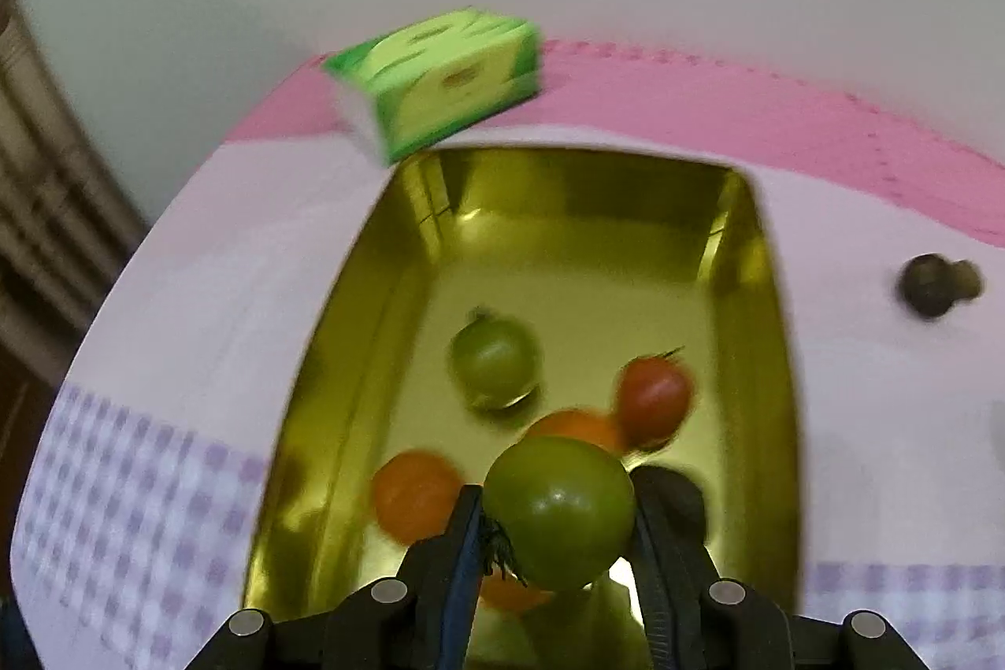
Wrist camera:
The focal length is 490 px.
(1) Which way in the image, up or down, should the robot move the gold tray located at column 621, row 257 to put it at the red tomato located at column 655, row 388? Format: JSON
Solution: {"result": "down"}
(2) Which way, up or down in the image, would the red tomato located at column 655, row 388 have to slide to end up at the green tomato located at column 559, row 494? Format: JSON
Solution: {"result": "down"}
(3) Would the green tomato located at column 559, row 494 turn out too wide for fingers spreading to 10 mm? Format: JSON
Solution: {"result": true}
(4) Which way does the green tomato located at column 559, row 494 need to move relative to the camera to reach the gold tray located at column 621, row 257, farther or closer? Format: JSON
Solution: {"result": "farther"}
